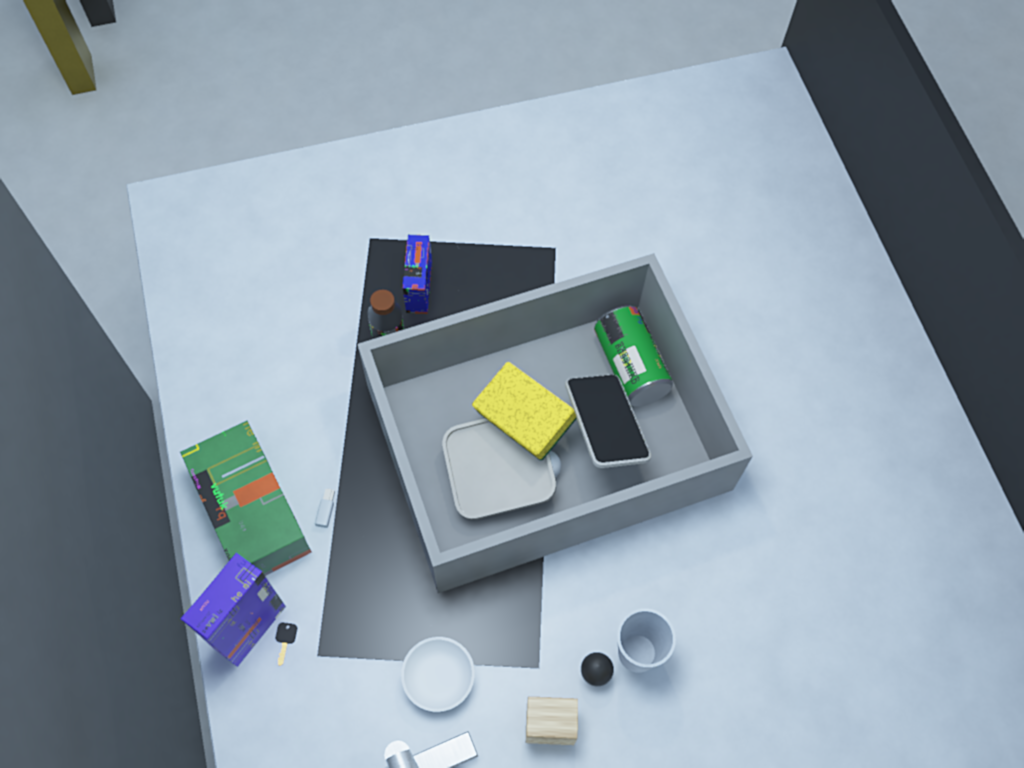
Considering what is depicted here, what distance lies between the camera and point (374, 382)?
134.2cm

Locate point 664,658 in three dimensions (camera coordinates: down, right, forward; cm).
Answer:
(31.0, 17.2, 124.2)

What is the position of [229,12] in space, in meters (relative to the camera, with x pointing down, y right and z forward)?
(-0.900, -0.684, 2.666)

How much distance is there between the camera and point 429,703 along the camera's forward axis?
128.6 centimetres

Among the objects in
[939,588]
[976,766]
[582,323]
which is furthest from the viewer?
[582,323]

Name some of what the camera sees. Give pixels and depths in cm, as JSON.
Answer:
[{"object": "tray", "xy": [493, 471], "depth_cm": 138.6}, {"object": "block", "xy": [551, 720], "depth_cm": 123.7}]

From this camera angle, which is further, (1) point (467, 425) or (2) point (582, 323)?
(2) point (582, 323)

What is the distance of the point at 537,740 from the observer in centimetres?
125.7

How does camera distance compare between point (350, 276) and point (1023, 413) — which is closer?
point (1023, 413)

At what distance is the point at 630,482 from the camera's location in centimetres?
141.7

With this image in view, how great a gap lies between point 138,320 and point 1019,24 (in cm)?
219.0

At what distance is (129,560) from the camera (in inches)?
68.53

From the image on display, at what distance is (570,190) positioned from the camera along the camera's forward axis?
1.615 metres

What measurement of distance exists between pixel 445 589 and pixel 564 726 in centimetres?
22.5

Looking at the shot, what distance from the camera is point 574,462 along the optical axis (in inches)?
56.20

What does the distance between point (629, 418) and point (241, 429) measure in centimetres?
48.3

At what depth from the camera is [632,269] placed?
4.658 feet

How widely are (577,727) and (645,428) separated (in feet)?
1.326
